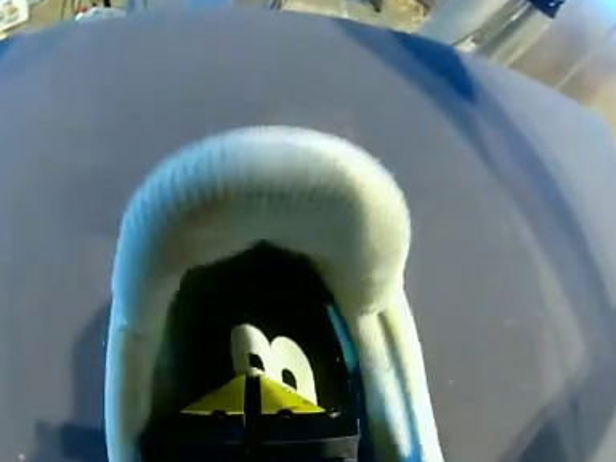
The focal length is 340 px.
the padded white collar at pixel (259, 175) range from camera (mm):
40
the spot at (501, 23) / the padded white collar at pixel (259, 175) distance (mm):
1470
further back: the spot at (161, 20) or the spot at (31, 23):
spot at (31, 23)
the spot at (161, 20) distance from the spot at (31, 23) (mm):
1848
